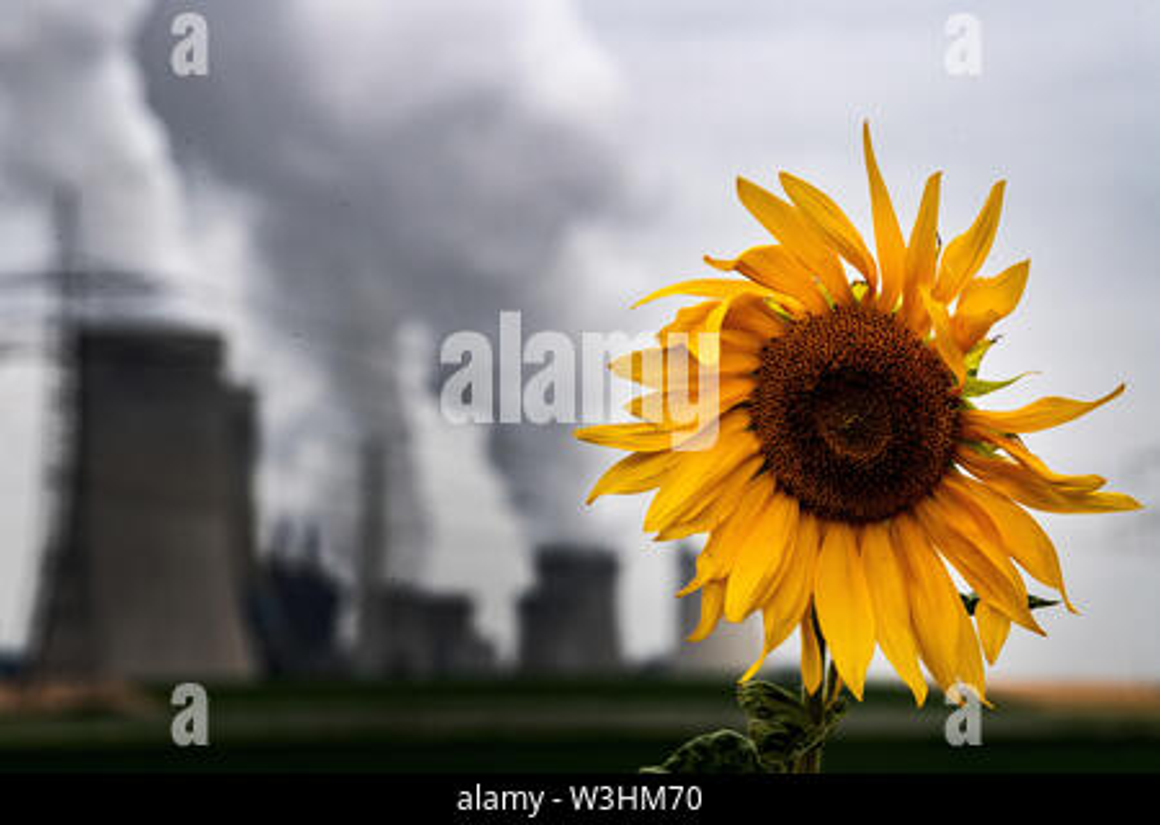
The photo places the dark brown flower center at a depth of 73.2 cm.
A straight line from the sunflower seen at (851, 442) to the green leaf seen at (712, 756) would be 13.7 cm long.
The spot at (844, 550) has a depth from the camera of 72.6 cm.
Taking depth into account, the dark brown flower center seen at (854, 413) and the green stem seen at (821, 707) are 12.1 cm apart.
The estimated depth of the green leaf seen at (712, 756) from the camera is 68.1 cm.
